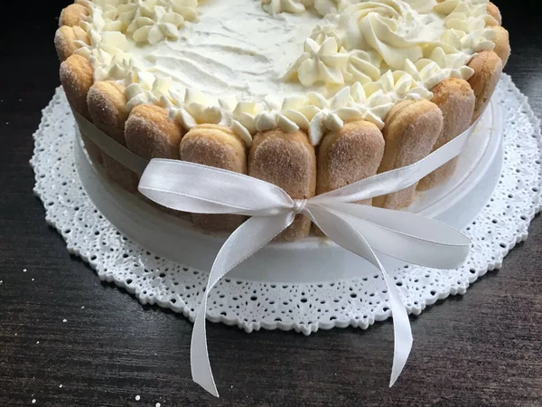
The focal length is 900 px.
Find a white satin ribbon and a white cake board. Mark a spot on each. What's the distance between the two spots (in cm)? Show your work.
White satin ribbon: pixel (283, 212), depth: about 48.0 cm
White cake board: pixel (309, 249), depth: about 50.5 cm
Difference in the image plane: about 2.5 cm
Depth difference = 50.5 - 48.0 = 2.5 cm
Straight-line distance = sqrt(difference in the image plane^2 + depth difference^2) = sqrt(2.5^2 + 2.5^2) = 3.5 cm
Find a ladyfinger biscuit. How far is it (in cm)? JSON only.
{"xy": [79, 93], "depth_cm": 51.8}
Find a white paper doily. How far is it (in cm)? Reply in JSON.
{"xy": [291, 296], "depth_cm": 50.5}
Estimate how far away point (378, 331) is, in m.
0.498
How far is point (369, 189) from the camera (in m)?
0.480
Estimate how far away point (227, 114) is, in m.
0.489
